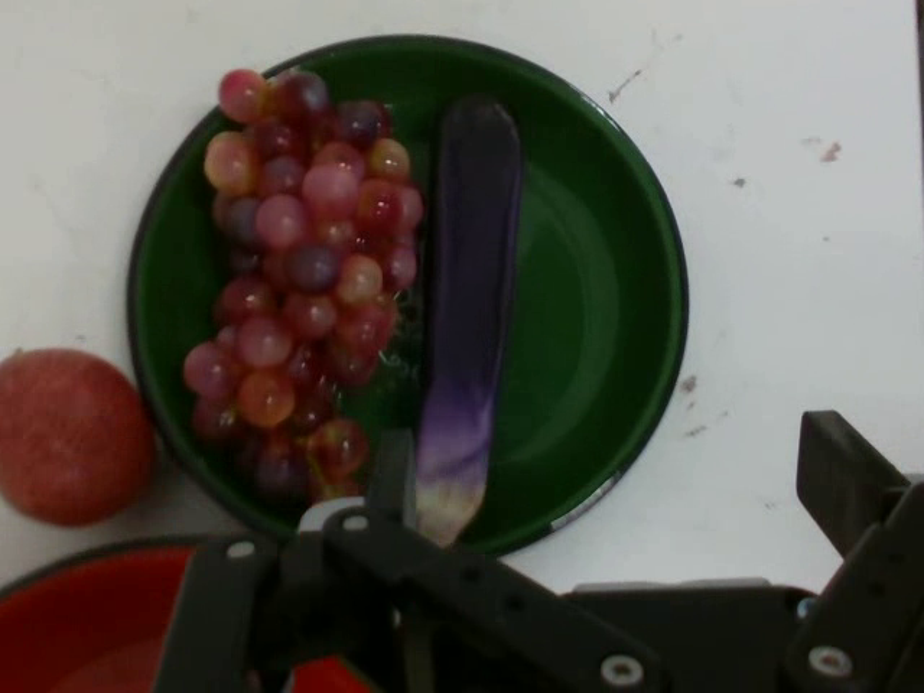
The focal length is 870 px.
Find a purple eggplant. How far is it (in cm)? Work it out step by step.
Pixel: (468, 289)
Endpoints: (426, 317), (508, 325)
Apparent span = sqrt((508 - 426)**2 + (325 - 317)**2) = 82 px
True span ~ 3.1 cm
Depth = focal length * true span / apparent span = 870 * 3.1 / 82 = 32.9 cm
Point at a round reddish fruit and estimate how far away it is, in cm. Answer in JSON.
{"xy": [64, 432], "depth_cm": 30.1}
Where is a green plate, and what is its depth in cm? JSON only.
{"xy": [607, 289], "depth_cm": 37.4}
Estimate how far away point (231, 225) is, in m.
0.33
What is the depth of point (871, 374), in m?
0.38
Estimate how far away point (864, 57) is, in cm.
41.6
